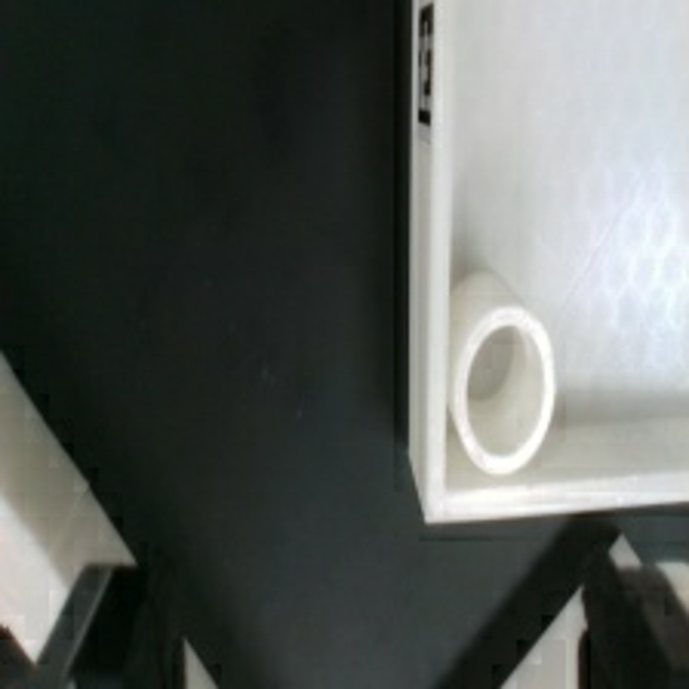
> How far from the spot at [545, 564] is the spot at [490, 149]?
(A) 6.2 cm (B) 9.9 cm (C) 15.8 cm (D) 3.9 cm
B
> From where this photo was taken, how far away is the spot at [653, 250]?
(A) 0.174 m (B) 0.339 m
A
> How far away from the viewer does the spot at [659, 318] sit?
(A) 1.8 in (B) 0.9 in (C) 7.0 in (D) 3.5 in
C
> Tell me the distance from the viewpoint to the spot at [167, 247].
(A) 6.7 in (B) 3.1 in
A
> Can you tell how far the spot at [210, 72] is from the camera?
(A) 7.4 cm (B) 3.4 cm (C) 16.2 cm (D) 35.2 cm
C
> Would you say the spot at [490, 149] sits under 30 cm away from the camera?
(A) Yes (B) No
A
